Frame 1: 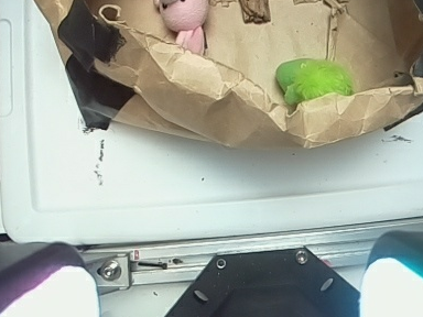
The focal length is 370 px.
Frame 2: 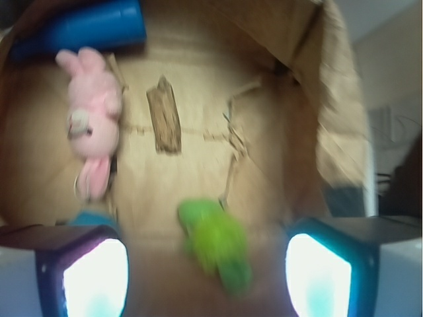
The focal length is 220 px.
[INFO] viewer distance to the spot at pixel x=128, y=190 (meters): 0.186
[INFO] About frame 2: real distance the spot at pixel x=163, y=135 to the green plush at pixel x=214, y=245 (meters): 0.104
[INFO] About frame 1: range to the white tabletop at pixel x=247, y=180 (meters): 0.290
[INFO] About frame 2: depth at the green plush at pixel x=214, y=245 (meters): 0.147
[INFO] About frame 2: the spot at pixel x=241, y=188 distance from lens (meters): 0.207
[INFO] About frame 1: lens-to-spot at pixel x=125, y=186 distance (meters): 0.293
